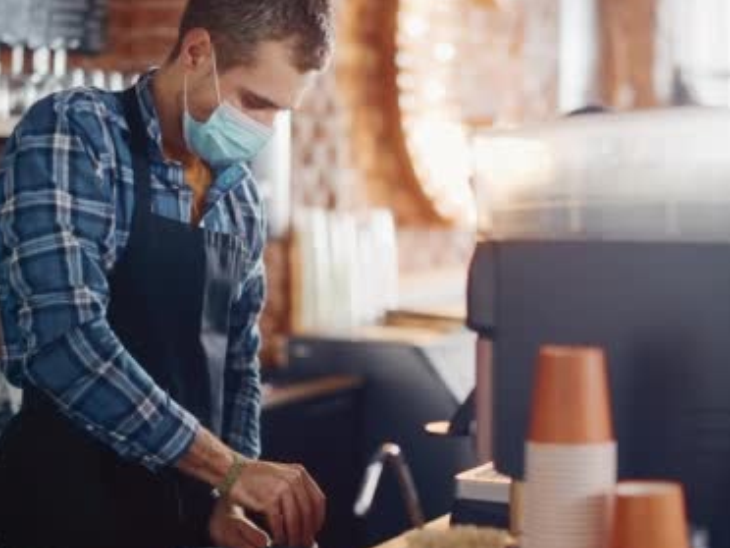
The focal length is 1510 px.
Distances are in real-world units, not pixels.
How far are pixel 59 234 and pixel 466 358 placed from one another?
2.64m

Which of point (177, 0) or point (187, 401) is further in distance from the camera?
point (177, 0)

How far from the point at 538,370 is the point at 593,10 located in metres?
6.31

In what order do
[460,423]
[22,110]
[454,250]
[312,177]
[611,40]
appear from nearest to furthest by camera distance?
[460,423] → [22,110] → [312,177] → [454,250] → [611,40]

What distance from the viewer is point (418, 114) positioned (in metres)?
5.54

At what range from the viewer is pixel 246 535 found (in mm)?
2343

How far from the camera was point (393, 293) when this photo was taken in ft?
16.6

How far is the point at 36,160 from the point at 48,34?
1.92 m

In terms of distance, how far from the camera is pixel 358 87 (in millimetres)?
5470

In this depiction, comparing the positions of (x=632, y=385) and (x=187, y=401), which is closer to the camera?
(x=632, y=385)

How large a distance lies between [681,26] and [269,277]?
4268 millimetres

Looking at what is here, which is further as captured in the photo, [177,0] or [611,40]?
[611,40]

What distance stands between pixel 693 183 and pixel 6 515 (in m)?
1.42

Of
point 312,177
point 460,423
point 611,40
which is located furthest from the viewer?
point 611,40

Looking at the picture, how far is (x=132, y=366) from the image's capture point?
235cm

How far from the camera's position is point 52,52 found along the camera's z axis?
4252 millimetres

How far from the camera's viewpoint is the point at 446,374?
14.9ft

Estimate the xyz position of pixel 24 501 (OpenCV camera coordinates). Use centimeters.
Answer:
(-58, 38, 255)

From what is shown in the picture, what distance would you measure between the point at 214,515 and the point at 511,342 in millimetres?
839

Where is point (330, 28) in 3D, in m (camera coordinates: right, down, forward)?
(-0.06, -0.41, 2.55)

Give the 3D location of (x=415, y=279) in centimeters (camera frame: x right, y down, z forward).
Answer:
(19, 2, 568)

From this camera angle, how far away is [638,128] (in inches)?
67.8

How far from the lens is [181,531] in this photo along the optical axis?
2.55 meters
